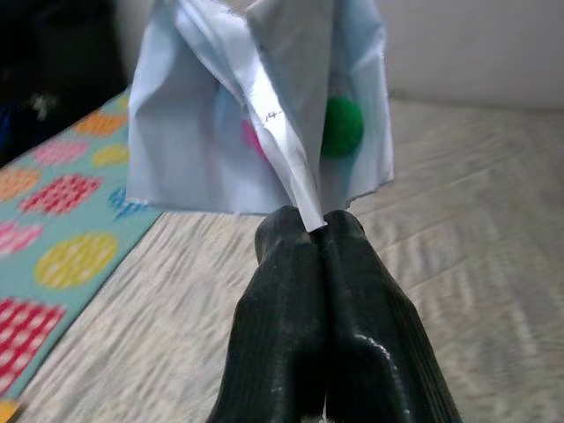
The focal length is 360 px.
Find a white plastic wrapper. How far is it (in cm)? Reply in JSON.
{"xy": [224, 70], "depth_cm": 11.0}
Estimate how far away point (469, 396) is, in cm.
44.6
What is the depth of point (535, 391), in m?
0.45
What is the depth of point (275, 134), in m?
0.10
